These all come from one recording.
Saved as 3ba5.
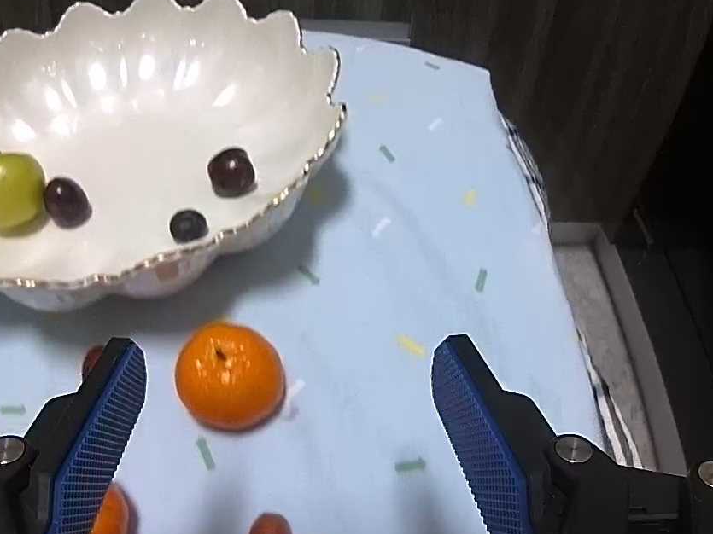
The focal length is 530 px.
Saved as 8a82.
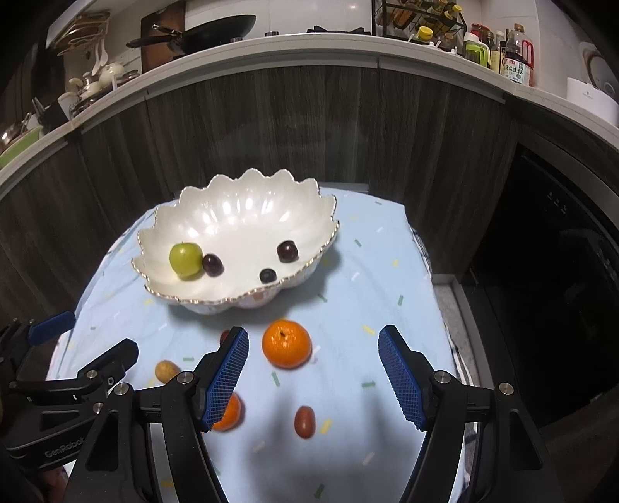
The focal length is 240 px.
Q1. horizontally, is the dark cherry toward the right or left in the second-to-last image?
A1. left

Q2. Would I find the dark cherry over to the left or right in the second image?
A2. left

